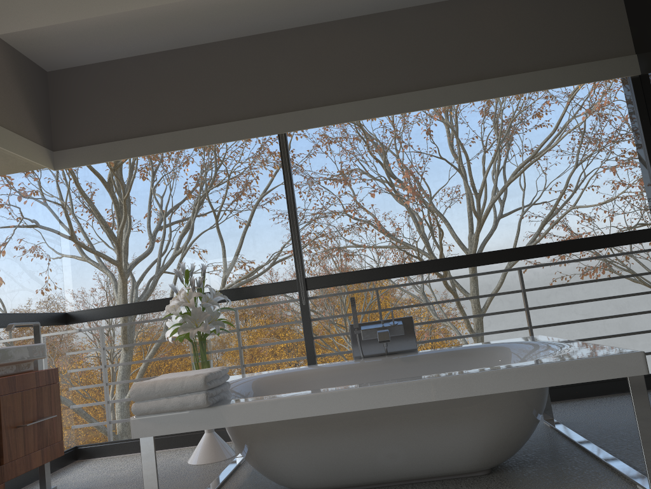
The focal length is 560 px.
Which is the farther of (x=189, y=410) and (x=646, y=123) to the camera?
(x=646, y=123)

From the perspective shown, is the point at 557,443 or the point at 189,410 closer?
the point at 189,410

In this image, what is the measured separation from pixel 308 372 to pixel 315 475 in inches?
35.1

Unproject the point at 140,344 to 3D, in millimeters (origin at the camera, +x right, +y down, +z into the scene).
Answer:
(-2758, 1565, 8390)

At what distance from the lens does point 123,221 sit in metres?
15.0

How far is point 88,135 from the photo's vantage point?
4393mm

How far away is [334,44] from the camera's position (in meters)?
4.30

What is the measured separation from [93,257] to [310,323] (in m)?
3.70

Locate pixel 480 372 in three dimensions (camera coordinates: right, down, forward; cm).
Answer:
(58, 50, 210)

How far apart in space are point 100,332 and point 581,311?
6.84 metres

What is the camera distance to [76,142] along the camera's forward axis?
14.4 feet

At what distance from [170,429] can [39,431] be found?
1.23 m

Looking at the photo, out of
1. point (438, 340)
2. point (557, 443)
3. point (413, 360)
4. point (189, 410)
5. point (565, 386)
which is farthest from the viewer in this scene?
point (438, 340)

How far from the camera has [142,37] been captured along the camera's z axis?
4191 millimetres

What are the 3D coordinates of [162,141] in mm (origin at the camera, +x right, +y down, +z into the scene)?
(-1250, -748, 4320)

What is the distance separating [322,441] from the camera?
236 centimetres

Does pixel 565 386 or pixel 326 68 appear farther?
pixel 326 68

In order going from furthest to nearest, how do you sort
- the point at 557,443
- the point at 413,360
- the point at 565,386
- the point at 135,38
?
1. the point at 135,38
2. the point at 565,386
3. the point at 413,360
4. the point at 557,443

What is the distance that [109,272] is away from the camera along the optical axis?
1754 cm

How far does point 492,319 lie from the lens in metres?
5.54

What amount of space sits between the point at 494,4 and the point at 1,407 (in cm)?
410

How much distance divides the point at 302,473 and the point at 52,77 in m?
3.70

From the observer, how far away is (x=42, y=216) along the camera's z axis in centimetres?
652
